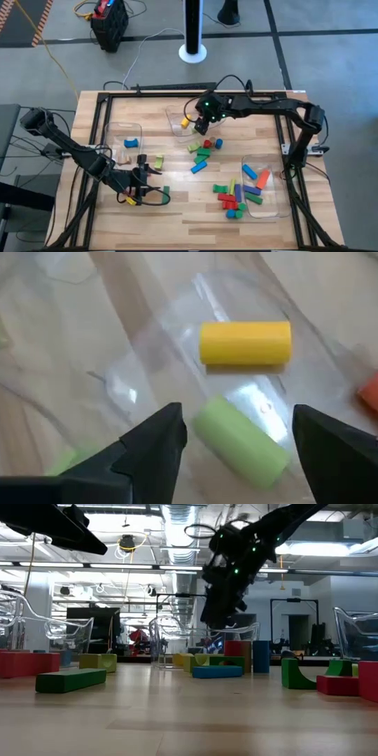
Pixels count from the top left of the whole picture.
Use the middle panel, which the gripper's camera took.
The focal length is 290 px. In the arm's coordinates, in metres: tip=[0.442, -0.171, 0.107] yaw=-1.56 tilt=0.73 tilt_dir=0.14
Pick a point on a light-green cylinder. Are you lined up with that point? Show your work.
Light-green cylinder: pixel (240, 441)
Where the gripper would land, going straight down: (243, 442)
Error right in the picture ~ -0.002 m
Error up in the picture ~ 0.001 m
Picture right, in the arm's axes = (cos(yaw), sin(yaw)) = (cos(-1.56), sin(-1.56)) = (0.011, -1.000)
Picture up, in the arm's axes = (-sin(yaw), cos(yaw)) = (1.000, 0.011)
Move = error right * picture right + error up * picture up = -0.002 * (0.011, -1.000) + 0.001 * (1.000, 0.011) = (0.001, 0.002) m
Goal = tip + move = (0.442, -0.171) + (0.001, 0.002) = (0.443, -0.169) m
Length of the move = sqrt(0.001**2 + 0.002**2) = 0.002 m
Lined up (within 0.02 m)? 0.002 < 0.02, so yes
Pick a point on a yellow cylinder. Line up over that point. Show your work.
Yellow cylinder: pixel (245, 344)
Where the gripper would land, going straight down: (243, 442)
Error right in the picture ~ 0.004 m
Error up in the picture ~ 0.062 m
Picture right, in the arm's axes = (cos(yaw), sin(yaw)) = (cos(-1.56), sin(-1.56)) = (0.011, -1.000)
Picture up, in the arm's axes = (-sin(yaw), cos(yaw)) = (1.000, 0.011)
Move = error right * picture right + error up * picture up = 0.004 * (0.011, -1.000) + 0.062 * (1.000, 0.011) = (0.062, -0.003) m
Goal = tip + move = (0.442, -0.171) + (0.062, -0.003) = (0.504, -0.174) m
Length of the move = sqrt(0.062**2 + (-0.003)**2) = 0.062 m
Lined up before the move (within 0.02 m)? 0.062 >= 0.02, so no
